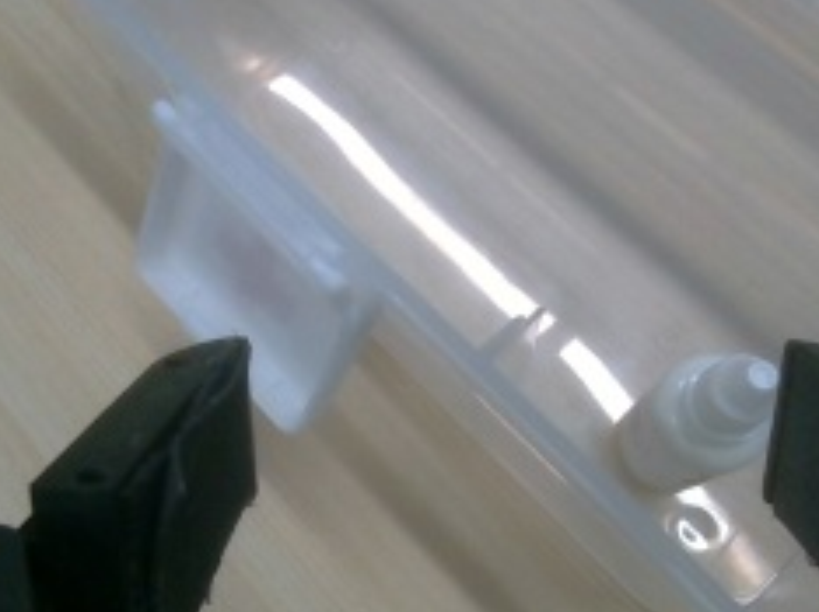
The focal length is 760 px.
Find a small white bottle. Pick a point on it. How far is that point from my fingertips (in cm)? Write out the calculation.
Where the fingertips would meet: pixel (499, 376), depth ≈ 11.2 cm
Small white bottle: pixel (698, 421), depth ≈ 18.0 cm
Ahead = object depth - fingertip depth = 18.0 - 11.2 = 6.8 cm
Right of the fingertips ≈ 5.2 cm
Down from the fingertips ≈ 1.5 cm
Total distance = √(ahead² + right² + down²) = √(6.8² + 5.2² + 1.5²) = 8.7 cm
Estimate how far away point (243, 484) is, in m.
0.094
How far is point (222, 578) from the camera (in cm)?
23.2
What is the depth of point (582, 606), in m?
0.228
